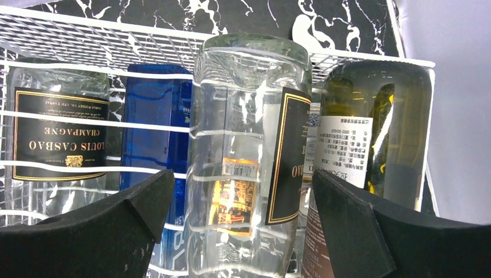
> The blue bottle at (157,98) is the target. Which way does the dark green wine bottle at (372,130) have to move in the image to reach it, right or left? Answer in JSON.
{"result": "left"}
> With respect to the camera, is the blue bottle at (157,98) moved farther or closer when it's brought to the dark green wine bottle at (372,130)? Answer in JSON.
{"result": "closer"}
